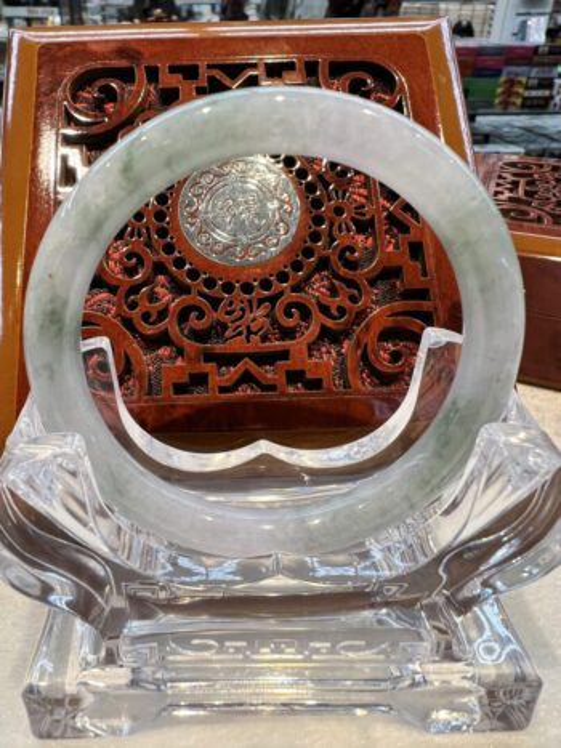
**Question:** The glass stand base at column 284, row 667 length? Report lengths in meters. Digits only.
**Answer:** 0.075

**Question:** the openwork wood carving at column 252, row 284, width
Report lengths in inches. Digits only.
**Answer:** 3.2

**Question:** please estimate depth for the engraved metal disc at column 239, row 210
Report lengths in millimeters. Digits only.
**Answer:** 226

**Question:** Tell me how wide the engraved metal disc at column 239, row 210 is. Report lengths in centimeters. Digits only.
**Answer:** 2.3

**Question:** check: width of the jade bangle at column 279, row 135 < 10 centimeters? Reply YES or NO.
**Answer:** YES

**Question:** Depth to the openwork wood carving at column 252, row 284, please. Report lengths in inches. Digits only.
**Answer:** 9.0

